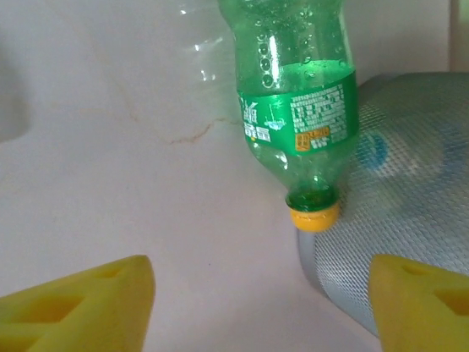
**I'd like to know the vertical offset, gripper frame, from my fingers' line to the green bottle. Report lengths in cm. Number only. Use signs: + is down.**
-3.9

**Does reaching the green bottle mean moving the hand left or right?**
right

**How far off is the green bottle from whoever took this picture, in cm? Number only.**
14.6

